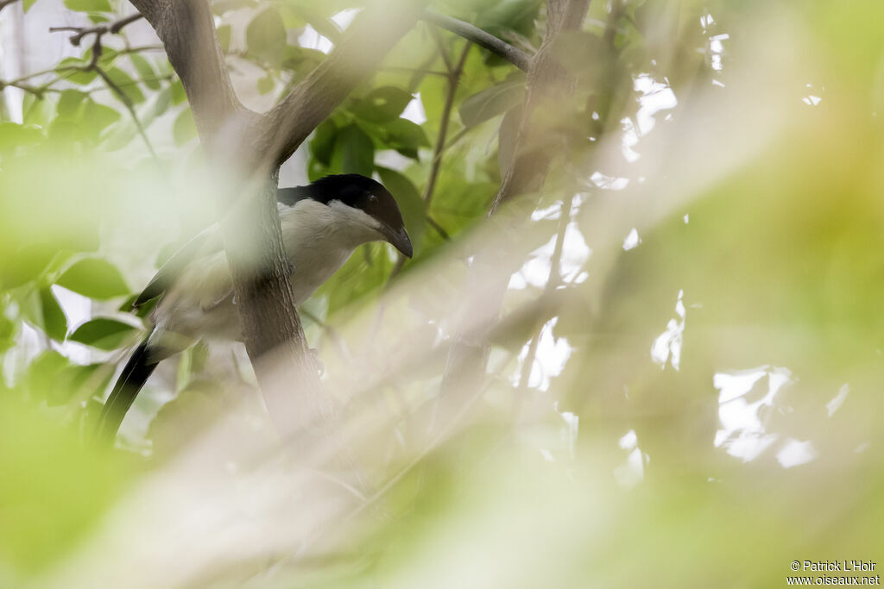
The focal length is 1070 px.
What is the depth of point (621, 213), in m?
0.363
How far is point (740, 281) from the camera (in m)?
0.326
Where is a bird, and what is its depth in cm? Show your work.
Location: (210, 278)
Endpoints: (96, 431), (382, 187)
Span in the image = sqrt((382 - 96)^2 + (431 - 187)^2) = 376 px
Actual span: about 21.0 cm
Depth = focal length * actual span / span in the image = 1070 * 21.0 / 376 = 59.8 cm
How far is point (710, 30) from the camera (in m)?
0.367
